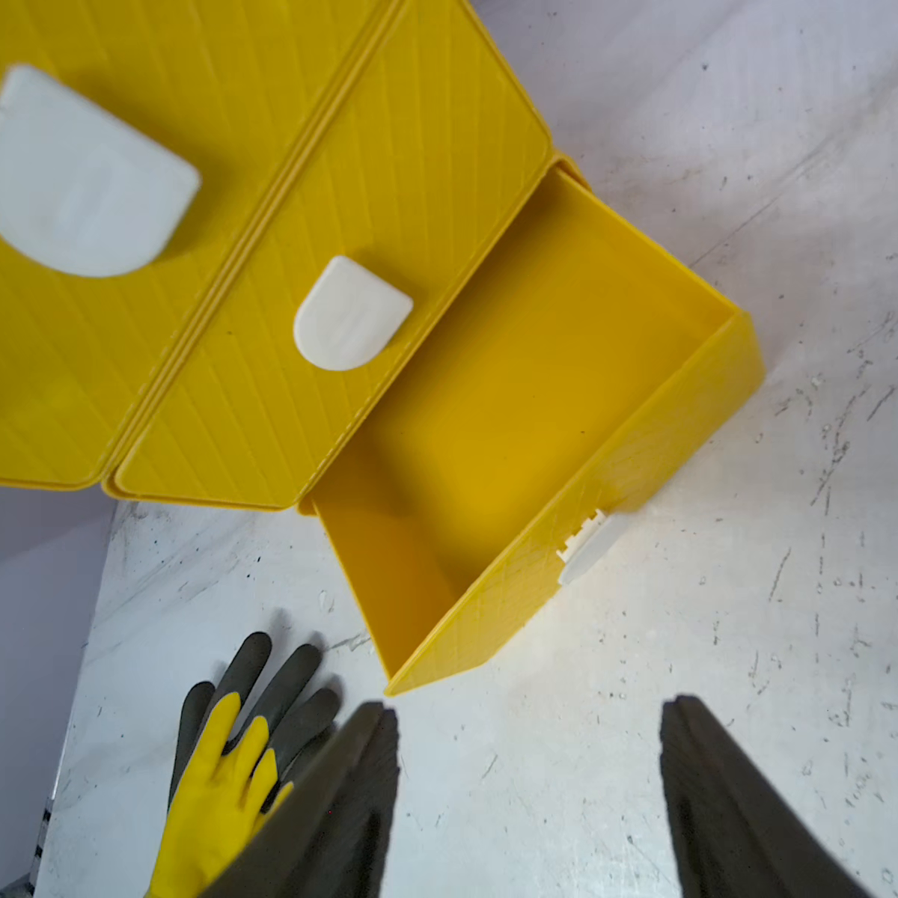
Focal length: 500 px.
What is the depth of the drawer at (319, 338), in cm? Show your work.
Real size ≈ 18.4 cm
Edges: (219, 504), (494, 49)
Size in pixels = √((494 - 219)² + (504 - 49)²) = 532 px
Distance = focal length × real size / size in pixels = 500 × 18.4 / 532 = 17.3 cm
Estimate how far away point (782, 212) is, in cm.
21.9
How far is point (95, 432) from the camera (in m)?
0.158
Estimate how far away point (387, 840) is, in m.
0.092
